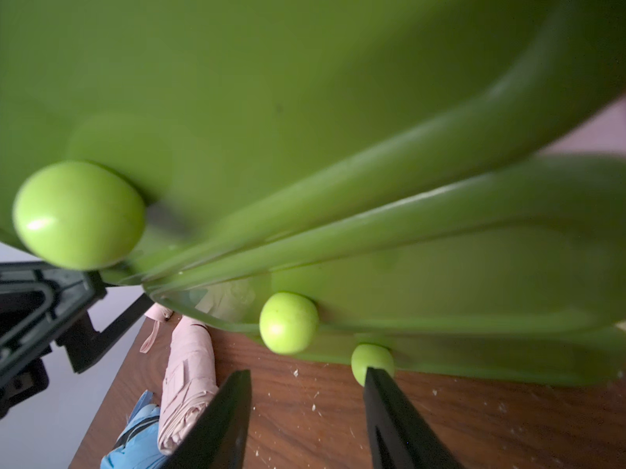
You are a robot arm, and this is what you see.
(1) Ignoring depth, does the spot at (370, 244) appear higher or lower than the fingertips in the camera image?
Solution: higher
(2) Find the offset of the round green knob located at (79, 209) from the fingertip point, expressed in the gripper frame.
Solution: left: 4.5 centimetres, up: 6.8 centimetres, back: 1.2 centimetres
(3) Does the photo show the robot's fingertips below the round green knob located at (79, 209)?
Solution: yes
